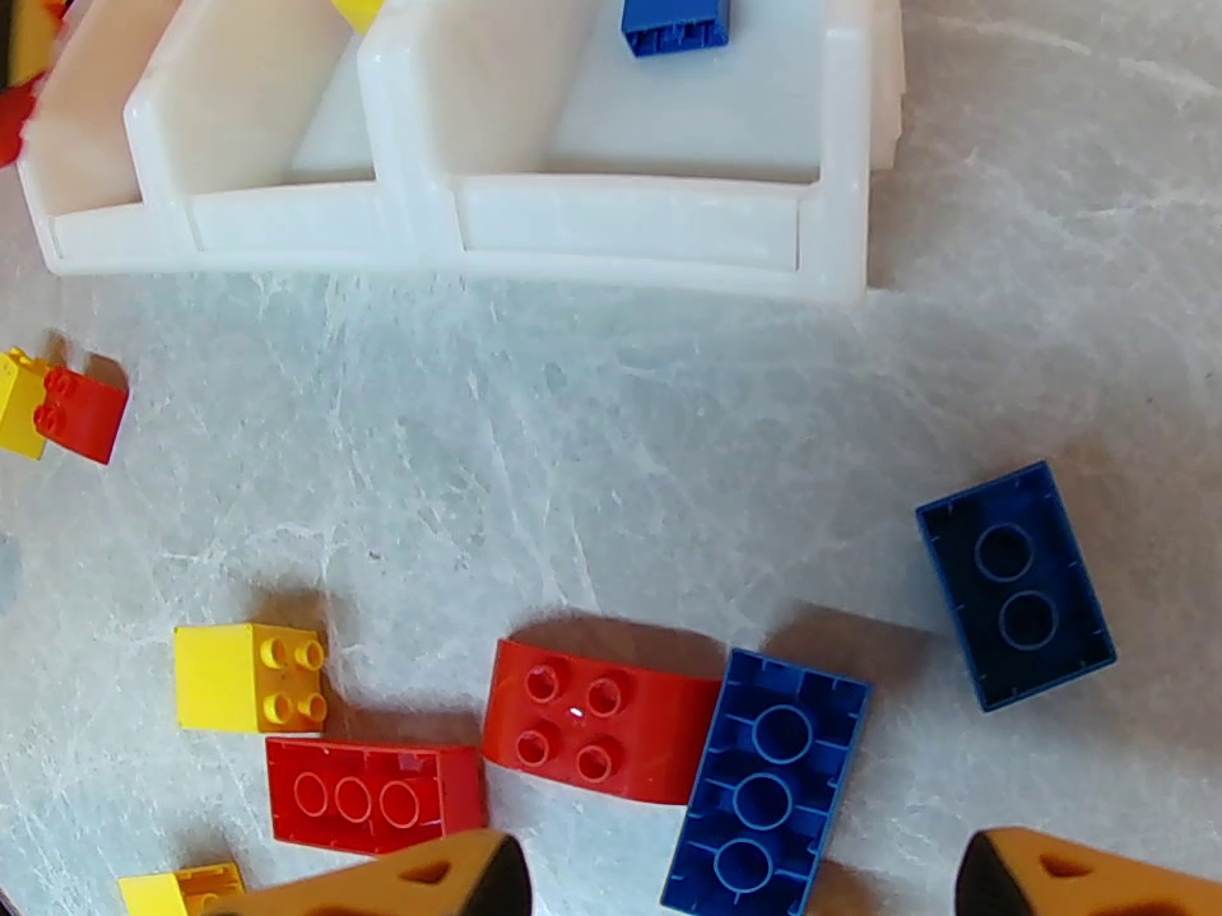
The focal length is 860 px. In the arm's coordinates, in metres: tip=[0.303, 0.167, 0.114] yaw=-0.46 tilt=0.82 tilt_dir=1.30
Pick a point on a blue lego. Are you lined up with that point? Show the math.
Blue lego: pixel (766, 793)
Where the gripper would land, going straight down: (818, 779)
Gap right in the picture ≈ -0.012 m
Gap up in the picture ≈ -0.003 m
Picture right, in the arm's axes = (cos(yaw), sin(yaw)) = (cos(-0.46), sin(-0.46)) = (0.896, -0.444)
Picture up, in the arm's axes = (-sin(yaw), cos(yaw)) = (0.444, 0.896)
Move = gap right * picture right + gap up * picture up = -0.012 * (0.896, -0.444) + (-0.003) * (0.444, 0.896) = (-0.012, 0.003) m
Goal = tip + move = (0.303, 0.167) + (-0.012, 0.003) = (0.291, 0.170) m
Length of the move = sqrt((-0.012)^2 + 0.003^2) = 0.012 m
Lined up (within 0.02 m)? 0.012 < 0.02, so yes
